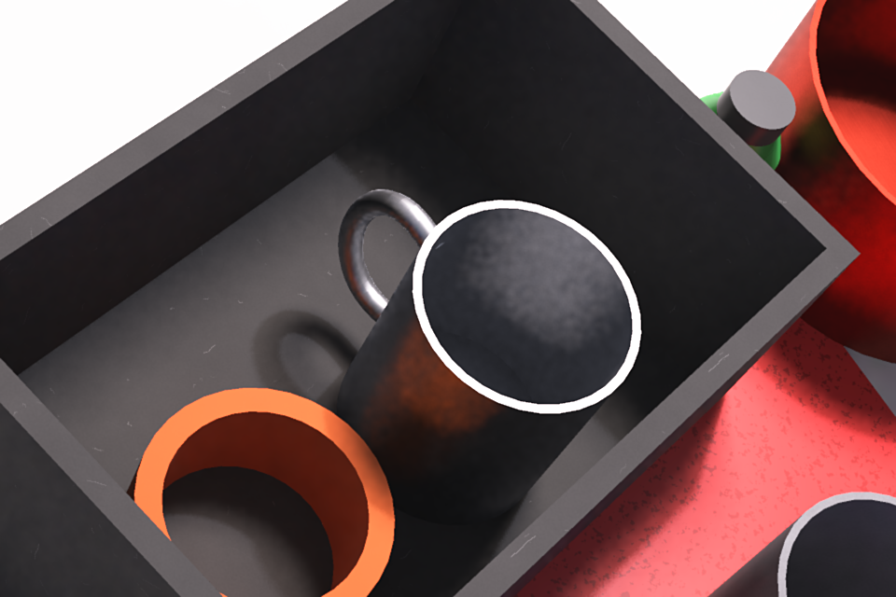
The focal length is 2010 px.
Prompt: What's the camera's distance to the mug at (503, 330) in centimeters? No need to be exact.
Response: 82

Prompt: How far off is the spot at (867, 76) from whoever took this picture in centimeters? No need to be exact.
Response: 99

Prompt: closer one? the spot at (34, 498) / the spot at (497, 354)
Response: spot at (34, 498)

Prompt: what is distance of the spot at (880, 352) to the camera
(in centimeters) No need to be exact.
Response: 90

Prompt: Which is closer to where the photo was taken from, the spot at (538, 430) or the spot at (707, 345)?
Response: spot at (538, 430)

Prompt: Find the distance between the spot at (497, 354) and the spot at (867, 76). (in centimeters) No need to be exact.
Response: 28

